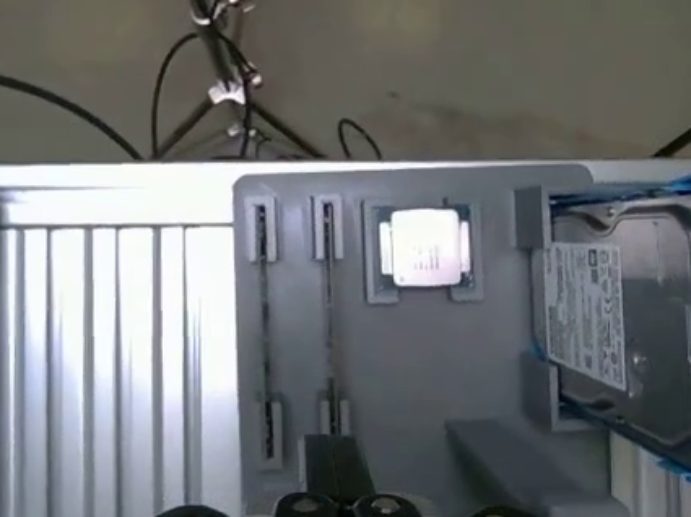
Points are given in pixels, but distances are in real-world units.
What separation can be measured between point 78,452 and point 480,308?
0.799 ft

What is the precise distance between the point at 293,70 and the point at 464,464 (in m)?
0.965

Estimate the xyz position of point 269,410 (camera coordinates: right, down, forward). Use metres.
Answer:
(-0.042, 0.081, 0.348)

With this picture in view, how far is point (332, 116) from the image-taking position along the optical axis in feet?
3.973

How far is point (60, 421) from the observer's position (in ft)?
1.172

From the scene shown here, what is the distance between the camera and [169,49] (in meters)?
1.163

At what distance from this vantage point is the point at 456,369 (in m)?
0.375

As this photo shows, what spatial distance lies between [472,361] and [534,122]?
986 millimetres

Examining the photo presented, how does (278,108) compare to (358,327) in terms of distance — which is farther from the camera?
(278,108)

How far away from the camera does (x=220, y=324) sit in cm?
36.7

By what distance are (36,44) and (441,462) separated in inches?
44.19

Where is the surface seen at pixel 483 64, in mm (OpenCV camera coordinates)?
(266, -378, 1250)

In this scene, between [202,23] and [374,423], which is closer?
[374,423]

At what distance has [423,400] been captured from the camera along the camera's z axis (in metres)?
0.374

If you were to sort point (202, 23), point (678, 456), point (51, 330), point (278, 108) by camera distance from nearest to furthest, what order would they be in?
point (678, 456) < point (51, 330) < point (202, 23) < point (278, 108)

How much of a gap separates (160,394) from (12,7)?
108.5 centimetres

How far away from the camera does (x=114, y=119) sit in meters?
1.152

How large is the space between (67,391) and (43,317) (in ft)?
0.145

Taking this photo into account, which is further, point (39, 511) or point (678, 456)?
point (39, 511)

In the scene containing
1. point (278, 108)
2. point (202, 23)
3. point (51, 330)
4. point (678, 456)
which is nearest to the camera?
point (678, 456)

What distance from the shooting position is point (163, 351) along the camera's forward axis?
1.197 feet

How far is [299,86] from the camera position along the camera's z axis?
1.203 metres

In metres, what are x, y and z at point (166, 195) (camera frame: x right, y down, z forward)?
(-0.104, -0.036, 0.362)
